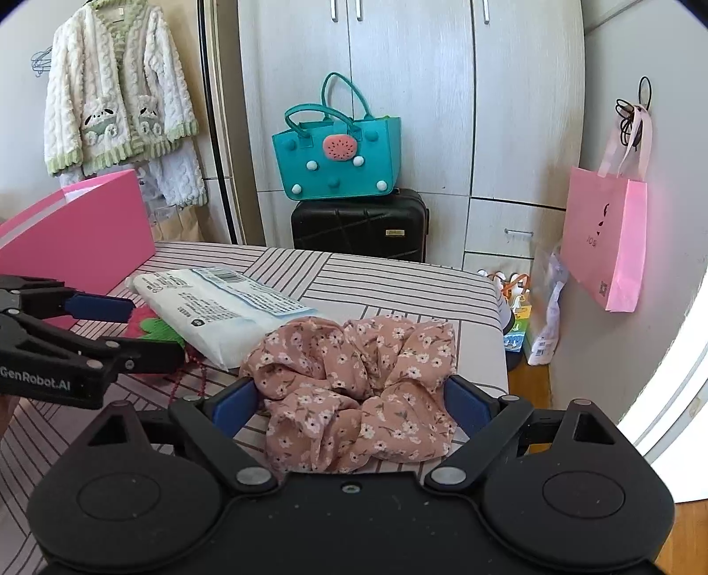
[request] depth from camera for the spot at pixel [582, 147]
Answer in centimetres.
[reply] 70.5 cm
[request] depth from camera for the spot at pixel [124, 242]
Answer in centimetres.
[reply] 28.6 cm
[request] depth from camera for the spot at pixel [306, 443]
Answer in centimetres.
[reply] 11.9 cm
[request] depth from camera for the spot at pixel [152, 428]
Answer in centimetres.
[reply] 7.6 cm
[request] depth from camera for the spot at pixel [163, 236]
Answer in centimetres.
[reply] 100.3 cm
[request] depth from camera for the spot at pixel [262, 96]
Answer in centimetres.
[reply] 82.3 cm
